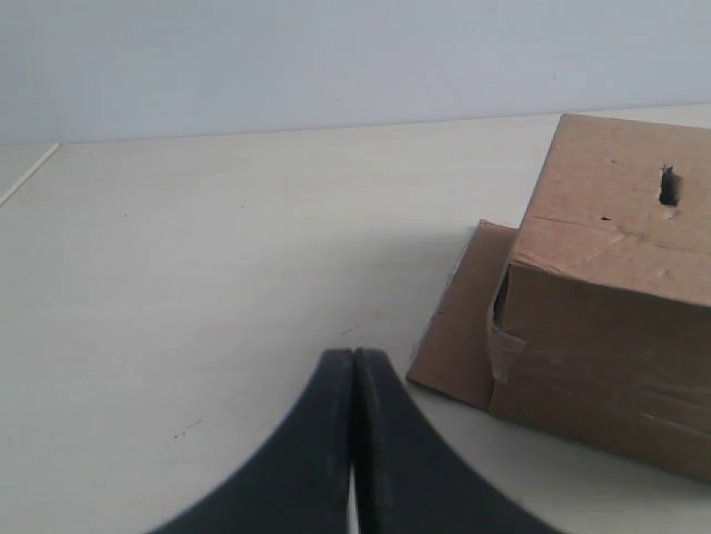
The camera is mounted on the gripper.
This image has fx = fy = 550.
What depth does the camera see pixel [679, 76] at, in centimetres?
64.7 cm from the camera.
Which of pixel [328, 494] and pixel [529, 451] is at the front, depth-wise?
Pixel [328, 494], I think.
distance camera pixel [513, 96]
Measure in centimetres.
Pixel [513, 96] sits about 66.1 cm away.
Give me the depth of pixel [80, 445]. Measure in centimetres.
The camera is 32.2 cm from pixel [80, 445].
How far from the camera would you say pixel [453, 423] is, in centimetres?
Maybe 31.4 cm.
Work out how far pixel [93, 183] is from the camera's viewpoint. Measure in centimetres.
The depth is 60.3 cm.
